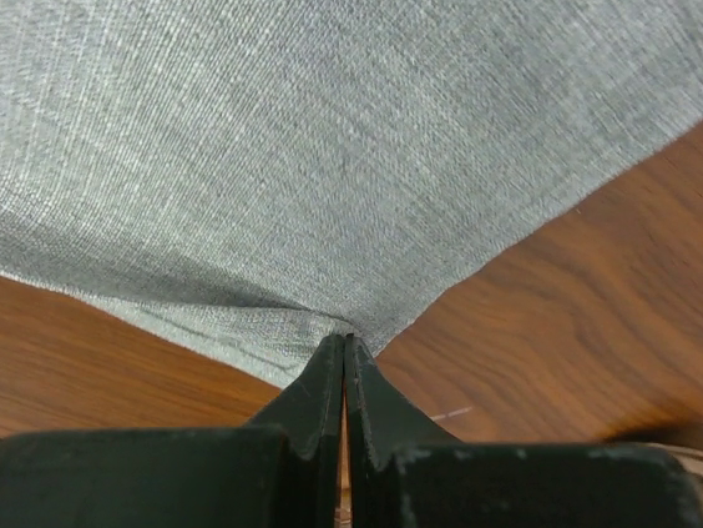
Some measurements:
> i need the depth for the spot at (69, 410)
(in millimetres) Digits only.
221
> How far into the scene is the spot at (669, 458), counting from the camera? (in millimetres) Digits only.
33
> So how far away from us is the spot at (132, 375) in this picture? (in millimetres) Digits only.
195
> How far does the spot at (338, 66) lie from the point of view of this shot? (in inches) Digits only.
4.1
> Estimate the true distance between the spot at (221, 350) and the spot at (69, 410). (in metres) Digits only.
0.103
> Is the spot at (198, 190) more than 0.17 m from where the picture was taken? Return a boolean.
False
